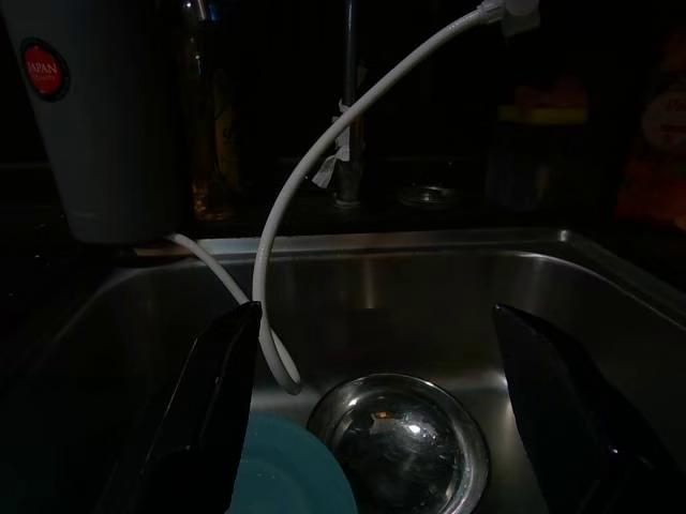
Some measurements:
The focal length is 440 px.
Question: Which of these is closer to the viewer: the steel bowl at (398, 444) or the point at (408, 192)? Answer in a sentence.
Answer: Of the point at (408, 192) and the steel bowl at (398, 444), the one nearer the lens is the steel bowl at (398, 444).

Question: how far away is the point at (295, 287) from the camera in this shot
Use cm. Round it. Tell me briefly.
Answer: The depth of the point at (295, 287) is 47 cm.

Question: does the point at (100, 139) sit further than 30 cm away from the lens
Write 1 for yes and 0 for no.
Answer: 1

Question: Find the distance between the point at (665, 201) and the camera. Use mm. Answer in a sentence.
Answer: The point at (665, 201) has a depth from the camera of 469 mm.

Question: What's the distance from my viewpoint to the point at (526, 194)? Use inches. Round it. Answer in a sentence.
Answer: The camera sees the point at (526, 194) at a depth of 21 in.

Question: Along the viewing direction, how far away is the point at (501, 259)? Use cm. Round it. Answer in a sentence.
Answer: The z-distance from the camera to the point at (501, 259) is 49 cm.

